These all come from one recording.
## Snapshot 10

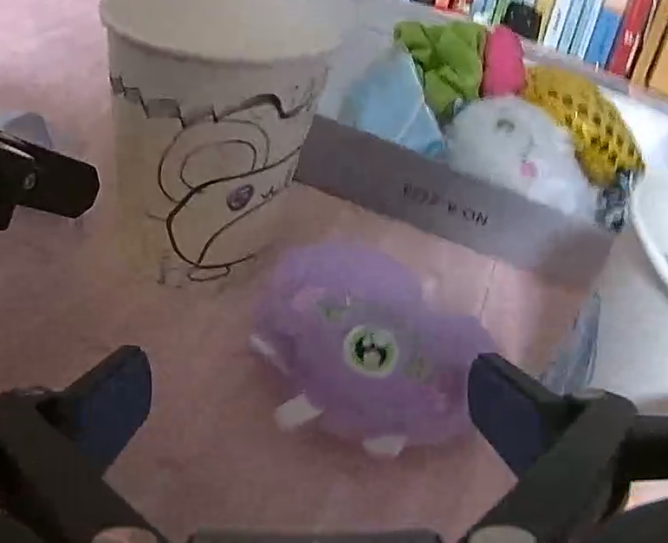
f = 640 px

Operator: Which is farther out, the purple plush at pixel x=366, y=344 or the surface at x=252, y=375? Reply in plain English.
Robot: Of the purple plush at pixel x=366, y=344 and the surface at x=252, y=375, the one sitting further away is the surface at x=252, y=375.
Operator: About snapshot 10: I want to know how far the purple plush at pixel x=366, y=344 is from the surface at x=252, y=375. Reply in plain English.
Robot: The purple plush at pixel x=366, y=344 and the surface at x=252, y=375 are 45 mm apart.
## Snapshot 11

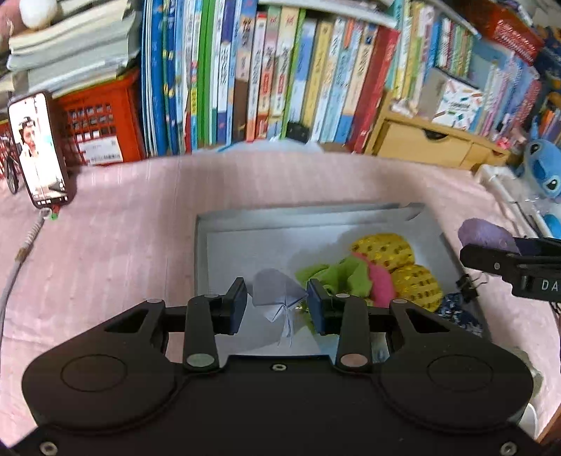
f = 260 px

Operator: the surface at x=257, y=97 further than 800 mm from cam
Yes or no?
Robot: no
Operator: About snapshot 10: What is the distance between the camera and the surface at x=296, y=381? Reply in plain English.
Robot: The surface at x=296, y=381 appears at a camera distance of 163 mm.
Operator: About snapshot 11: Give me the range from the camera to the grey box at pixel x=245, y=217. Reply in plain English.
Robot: The depth of the grey box at pixel x=245, y=217 is 275 mm.
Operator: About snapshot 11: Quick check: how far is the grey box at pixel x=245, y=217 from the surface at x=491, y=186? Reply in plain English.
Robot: In the real scene, the grey box at pixel x=245, y=217 and the surface at x=491, y=186 are separated by 532 mm, point to point.
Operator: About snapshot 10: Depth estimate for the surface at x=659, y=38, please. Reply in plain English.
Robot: The surface at x=659, y=38 lies at roughly 514 mm from the camera.
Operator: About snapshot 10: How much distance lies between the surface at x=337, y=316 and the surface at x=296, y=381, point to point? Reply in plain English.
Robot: The vector from the surface at x=337, y=316 to the surface at x=296, y=381 has a length of 22 mm.
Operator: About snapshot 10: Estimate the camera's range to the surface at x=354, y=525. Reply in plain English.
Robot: Along the camera's viewing axis, the surface at x=354, y=525 is 164 mm out.
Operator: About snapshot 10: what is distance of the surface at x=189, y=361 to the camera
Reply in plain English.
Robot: The surface at x=189, y=361 sits 195 mm from the camera.
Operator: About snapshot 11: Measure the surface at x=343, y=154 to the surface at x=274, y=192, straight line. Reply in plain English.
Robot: Between the surface at x=343, y=154 and the surface at x=274, y=192, the distance is 159 mm.
